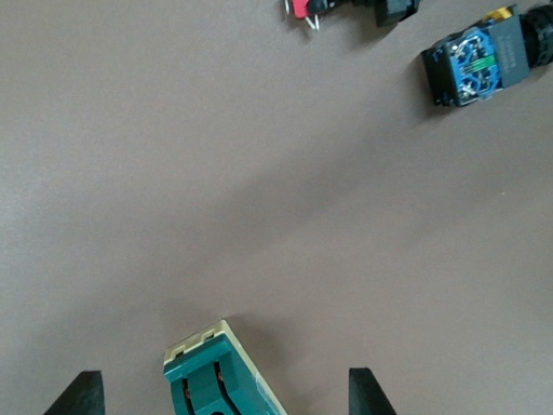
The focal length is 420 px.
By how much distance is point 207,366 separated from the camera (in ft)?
0.790

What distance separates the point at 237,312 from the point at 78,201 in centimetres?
11.7

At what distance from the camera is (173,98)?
229 millimetres

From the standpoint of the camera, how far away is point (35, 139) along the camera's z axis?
0.736 ft

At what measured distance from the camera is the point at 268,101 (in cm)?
23.6

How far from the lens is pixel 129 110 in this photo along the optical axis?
0.228m

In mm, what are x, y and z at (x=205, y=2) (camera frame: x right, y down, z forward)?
(-37, -107, 221)

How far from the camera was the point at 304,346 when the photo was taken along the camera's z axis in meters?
0.275

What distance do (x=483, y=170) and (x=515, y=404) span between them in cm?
18.1

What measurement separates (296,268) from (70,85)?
16.6cm

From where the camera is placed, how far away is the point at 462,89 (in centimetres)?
21.9

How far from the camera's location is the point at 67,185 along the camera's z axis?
0.232m

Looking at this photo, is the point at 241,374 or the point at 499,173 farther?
the point at 499,173

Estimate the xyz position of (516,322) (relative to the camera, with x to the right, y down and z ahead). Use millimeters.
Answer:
(165, 79, 291)

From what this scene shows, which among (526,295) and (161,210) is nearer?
(161,210)

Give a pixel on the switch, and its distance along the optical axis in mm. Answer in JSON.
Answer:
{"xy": [235, 412], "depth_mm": 229}

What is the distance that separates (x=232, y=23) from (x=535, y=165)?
0.200 meters

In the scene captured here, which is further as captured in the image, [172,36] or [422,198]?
[422,198]
